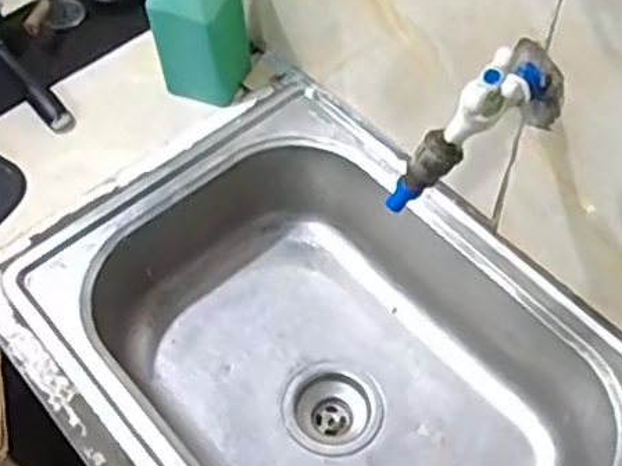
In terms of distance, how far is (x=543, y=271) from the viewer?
0.844 m

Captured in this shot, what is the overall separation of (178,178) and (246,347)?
0.221 meters

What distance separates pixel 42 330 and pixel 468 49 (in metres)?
0.497

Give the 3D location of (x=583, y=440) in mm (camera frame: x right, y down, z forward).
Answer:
(272, 209, 827)

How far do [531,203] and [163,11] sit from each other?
1.476 feet

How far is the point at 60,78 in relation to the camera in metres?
1.054

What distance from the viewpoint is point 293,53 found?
1020 millimetres

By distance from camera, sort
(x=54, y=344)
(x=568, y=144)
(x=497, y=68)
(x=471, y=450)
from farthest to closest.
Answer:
(x=471, y=450) > (x=54, y=344) > (x=568, y=144) > (x=497, y=68)

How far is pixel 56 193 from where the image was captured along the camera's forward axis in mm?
929

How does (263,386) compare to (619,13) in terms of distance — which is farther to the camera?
(263,386)

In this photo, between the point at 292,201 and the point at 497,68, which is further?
the point at 292,201

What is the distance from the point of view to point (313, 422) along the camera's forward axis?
0.956m

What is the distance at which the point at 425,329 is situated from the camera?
0.992 meters

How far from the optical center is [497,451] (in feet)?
2.932

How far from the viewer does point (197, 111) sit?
1.005m

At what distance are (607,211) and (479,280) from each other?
23.8 centimetres

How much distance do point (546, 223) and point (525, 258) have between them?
56 millimetres

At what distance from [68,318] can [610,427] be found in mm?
538

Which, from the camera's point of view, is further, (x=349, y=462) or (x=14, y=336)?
(x=349, y=462)

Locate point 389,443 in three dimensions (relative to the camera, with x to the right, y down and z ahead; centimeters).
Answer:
(8.7, 23.6, 91.5)

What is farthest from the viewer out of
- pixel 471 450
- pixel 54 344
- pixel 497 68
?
pixel 471 450

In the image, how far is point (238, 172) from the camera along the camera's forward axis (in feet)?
3.194

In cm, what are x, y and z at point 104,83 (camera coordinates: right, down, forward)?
(-26.3, -18.9, 103.6)
